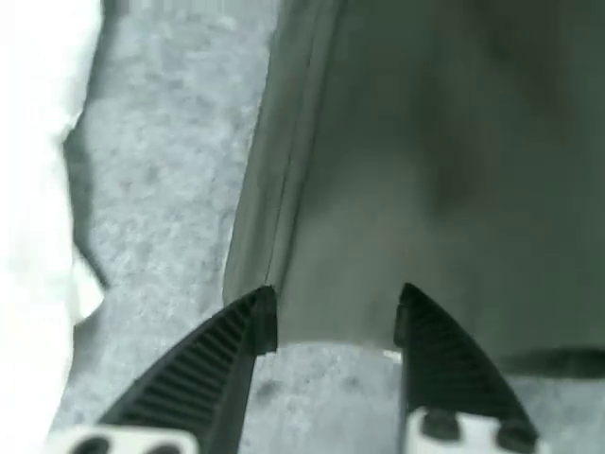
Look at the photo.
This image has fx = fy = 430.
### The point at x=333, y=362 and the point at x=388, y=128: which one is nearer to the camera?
The point at x=388, y=128.

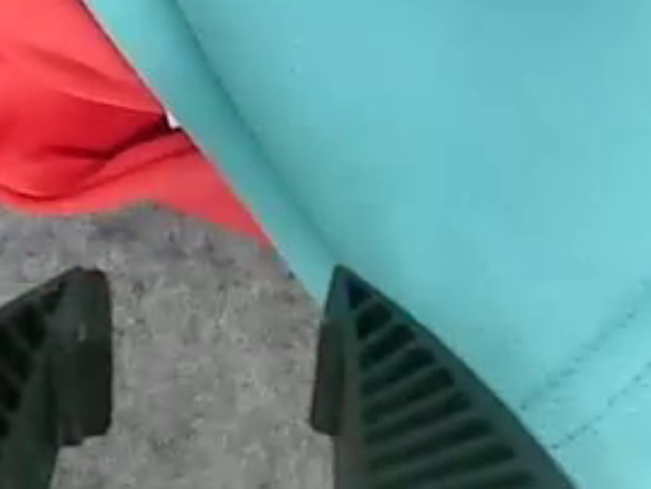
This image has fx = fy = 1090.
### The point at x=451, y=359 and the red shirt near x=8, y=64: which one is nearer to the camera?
The point at x=451, y=359.

